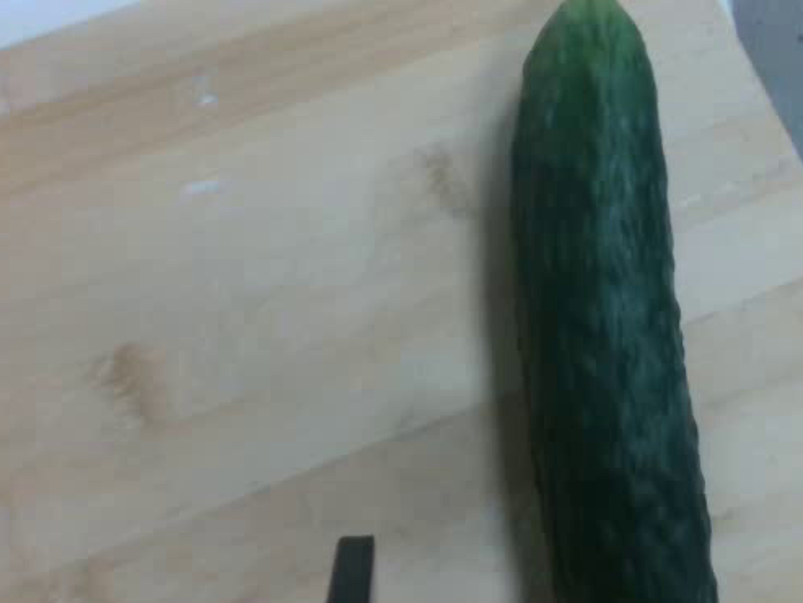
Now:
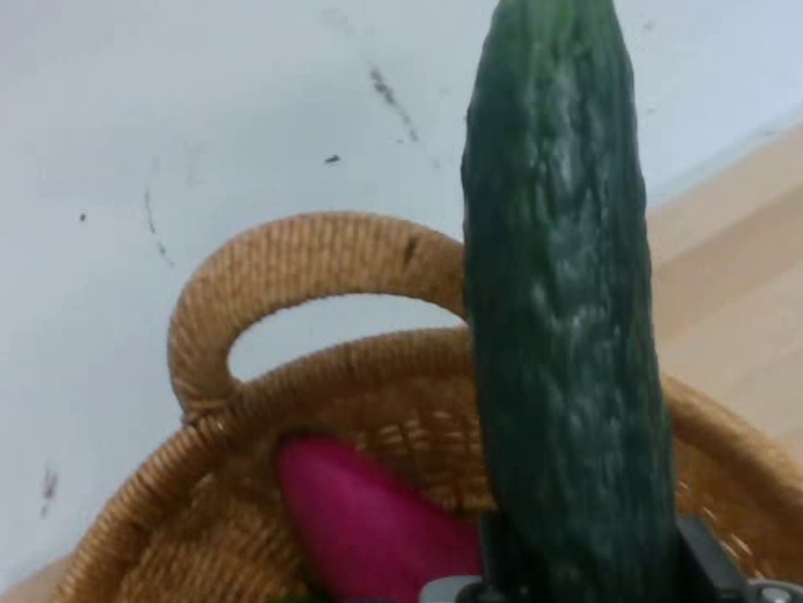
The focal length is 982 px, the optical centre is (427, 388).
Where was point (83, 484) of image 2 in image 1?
out of view
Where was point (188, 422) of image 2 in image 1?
out of view
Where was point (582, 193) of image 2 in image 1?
moved
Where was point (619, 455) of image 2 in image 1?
moved
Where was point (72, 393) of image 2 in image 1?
out of view
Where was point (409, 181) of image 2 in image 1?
out of view
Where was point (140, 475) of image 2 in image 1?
out of view
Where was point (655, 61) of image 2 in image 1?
out of view
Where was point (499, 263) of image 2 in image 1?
moved
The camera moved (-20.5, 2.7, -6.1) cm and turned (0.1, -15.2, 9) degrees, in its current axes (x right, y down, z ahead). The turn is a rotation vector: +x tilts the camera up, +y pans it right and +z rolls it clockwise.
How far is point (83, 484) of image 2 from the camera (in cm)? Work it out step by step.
In image 1: out of view, so can't triangulate
Depth by eye ≈ 39.1 cm
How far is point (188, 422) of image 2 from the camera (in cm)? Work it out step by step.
In image 1: out of view, so can't triangulate
Depth by eye ≈ 30.6 cm
